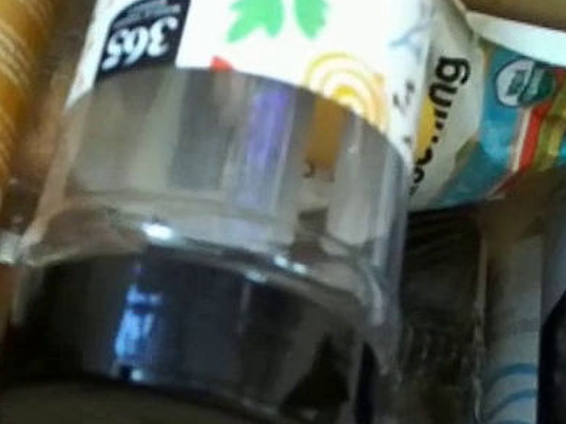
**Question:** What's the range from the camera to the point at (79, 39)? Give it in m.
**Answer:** 0.251 m

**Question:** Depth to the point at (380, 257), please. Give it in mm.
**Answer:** 174 mm

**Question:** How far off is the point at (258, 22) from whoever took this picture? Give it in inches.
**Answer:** 6.9 in

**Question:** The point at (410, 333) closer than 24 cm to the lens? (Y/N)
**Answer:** N

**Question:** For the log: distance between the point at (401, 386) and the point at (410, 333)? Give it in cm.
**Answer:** 2.0 cm

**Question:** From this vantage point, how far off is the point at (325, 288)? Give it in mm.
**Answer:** 162 mm

